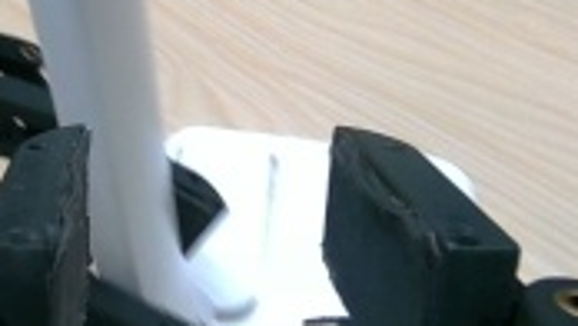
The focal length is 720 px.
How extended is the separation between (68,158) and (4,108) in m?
0.100

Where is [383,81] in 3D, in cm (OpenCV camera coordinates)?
(4.5, -4.0, 37.0)

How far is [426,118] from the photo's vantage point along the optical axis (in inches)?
13.76

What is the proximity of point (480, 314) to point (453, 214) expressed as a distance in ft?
0.035

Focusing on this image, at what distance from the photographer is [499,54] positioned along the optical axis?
39.2 centimetres

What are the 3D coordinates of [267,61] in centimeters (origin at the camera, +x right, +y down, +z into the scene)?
(-1.2, -5.2, 37.7)

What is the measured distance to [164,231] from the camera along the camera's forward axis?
159mm

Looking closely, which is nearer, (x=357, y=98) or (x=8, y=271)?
(x=8, y=271)

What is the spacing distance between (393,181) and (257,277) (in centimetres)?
17.7

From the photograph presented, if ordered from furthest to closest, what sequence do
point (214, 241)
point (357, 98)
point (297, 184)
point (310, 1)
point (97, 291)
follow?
point (310, 1) → point (357, 98) → point (297, 184) → point (214, 241) → point (97, 291)

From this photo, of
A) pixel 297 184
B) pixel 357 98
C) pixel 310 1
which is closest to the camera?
pixel 297 184

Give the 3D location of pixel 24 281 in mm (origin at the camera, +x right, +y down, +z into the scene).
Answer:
(-26, 12, 67)

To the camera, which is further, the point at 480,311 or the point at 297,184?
the point at 297,184

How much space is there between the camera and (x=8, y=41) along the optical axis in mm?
189

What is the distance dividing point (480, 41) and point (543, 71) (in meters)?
0.036

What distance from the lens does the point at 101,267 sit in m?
0.147

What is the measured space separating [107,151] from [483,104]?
0.875 feet

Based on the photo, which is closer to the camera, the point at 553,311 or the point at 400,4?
the point at 553,311

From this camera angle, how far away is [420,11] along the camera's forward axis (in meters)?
0.422

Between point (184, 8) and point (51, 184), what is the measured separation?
0.348 metres

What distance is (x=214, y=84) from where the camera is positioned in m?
0.357

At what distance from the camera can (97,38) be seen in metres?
0.103

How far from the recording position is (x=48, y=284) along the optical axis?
0.224 feet
